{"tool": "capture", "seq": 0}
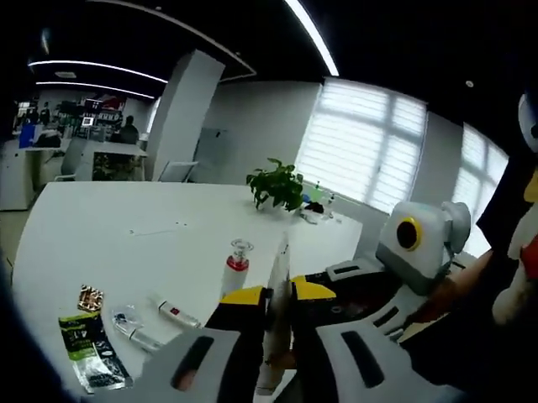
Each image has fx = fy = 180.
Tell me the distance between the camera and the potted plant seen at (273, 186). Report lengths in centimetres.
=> roughly 103.5 cm
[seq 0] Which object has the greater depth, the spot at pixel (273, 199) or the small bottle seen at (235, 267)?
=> the spot at pixel (273, 199)
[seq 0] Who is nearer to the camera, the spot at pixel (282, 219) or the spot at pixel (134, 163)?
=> the spot at pixel (282, 219)
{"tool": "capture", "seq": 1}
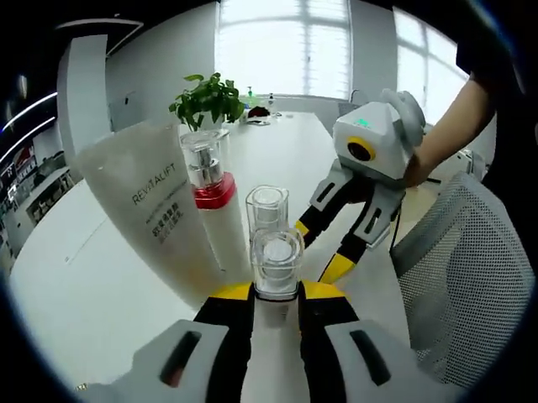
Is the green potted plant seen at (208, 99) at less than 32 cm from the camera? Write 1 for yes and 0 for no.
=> 0
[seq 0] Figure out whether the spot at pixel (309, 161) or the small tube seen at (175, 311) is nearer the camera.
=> the small tube seen at (175, 311)
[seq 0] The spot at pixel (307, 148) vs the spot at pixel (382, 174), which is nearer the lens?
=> the spot at pixel (382, 174)
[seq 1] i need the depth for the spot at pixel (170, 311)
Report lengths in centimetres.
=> roughly 15.4 cm
